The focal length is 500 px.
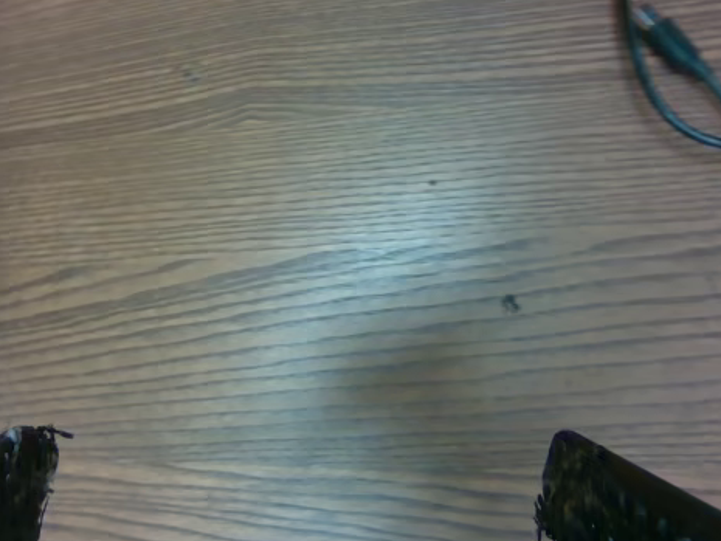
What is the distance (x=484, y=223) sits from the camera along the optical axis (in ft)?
0.92

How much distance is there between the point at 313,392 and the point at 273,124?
0.516 feet

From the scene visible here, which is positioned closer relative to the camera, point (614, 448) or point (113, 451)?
point (614, 448)

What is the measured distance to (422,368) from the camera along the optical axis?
0.909ft

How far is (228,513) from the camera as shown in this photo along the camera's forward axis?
28.0 centimetres

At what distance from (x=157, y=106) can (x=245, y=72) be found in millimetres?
60

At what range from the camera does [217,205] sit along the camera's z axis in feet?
0.96

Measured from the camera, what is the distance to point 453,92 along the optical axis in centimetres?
28.6

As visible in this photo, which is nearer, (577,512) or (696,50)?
(577,512)

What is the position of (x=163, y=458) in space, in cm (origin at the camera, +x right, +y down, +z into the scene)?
(-11.6, 11.1, 28.5)

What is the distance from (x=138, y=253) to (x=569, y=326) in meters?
0.25

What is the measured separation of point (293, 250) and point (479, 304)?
0.11m

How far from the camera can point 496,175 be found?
0.923 ft

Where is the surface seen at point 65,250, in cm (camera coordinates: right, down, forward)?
(-18.7, -1.3, 29.9)

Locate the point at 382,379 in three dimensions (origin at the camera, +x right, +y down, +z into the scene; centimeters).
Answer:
(1.1, 5.9, 27.8)

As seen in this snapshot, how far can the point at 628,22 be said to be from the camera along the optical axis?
277 millimetres

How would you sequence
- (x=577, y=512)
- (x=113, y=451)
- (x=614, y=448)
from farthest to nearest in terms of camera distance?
(x=113, y=451), (x=614, y=448), (x=577, y=512)

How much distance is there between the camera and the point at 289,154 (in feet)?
0.96

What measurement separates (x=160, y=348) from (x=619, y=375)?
0.821ft

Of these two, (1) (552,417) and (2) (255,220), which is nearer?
(1) (552,417)

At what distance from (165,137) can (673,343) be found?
0.30 metres

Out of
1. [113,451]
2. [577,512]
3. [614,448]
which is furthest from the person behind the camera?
[113,451]

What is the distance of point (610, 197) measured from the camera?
0.905 ft
